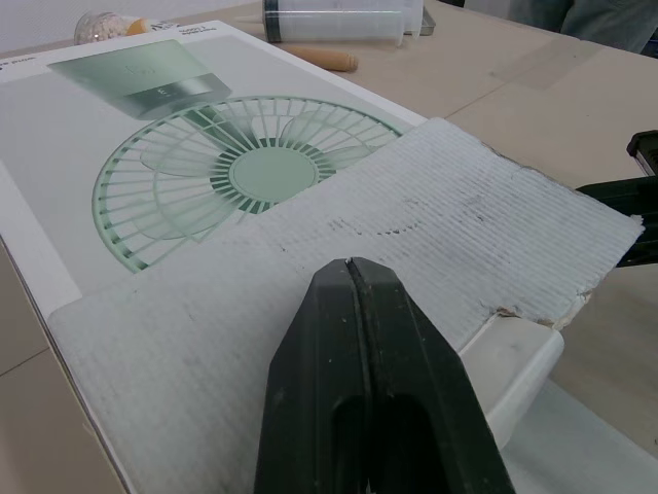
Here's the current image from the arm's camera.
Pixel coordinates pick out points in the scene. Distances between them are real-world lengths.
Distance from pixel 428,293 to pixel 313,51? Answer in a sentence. As the crow flies, pixel 313,51 to pixel 428,293 is 356 mm.
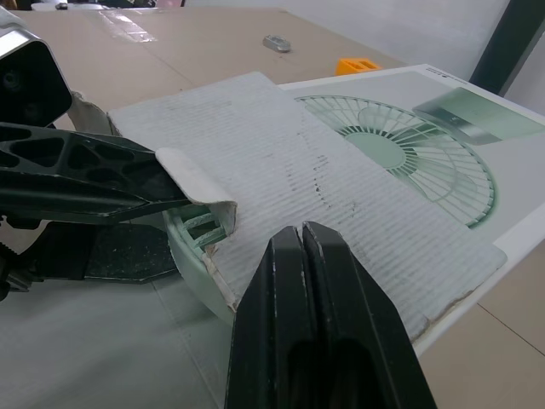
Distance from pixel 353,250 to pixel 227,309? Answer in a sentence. As the crow flies, pixel 227,309 to pixel 353,250 is 44 mm.
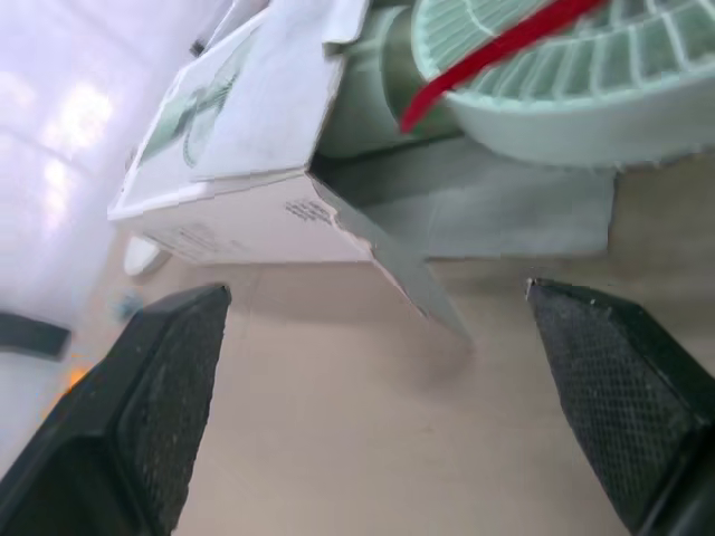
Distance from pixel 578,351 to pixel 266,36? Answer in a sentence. As the crow flies, pixel 266,36 to pixel 578,351 is 264 mm.
